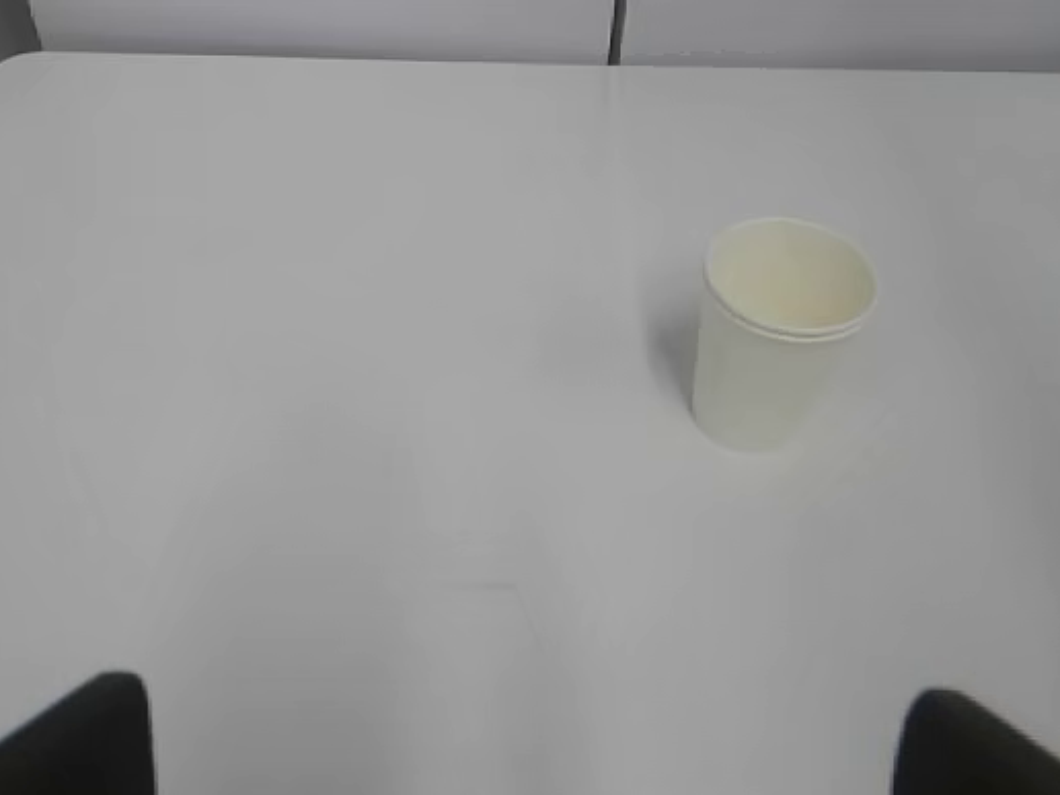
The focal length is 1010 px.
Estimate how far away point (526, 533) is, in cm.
41.9
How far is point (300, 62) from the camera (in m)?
0.658
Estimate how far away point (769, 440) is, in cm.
44.9
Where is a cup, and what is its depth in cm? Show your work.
Position in the image: (787, 286)
Endpoints: (774, 446), (796, 221)
Size in pixels = √((796 − 774)² + (446 − 221)²) = 226 px
True size ≈ 9.7 cm
Depth = focal length × true size ÷ size in pixels = 1010 × 9.7 ÷ 226 = 43.3 cm
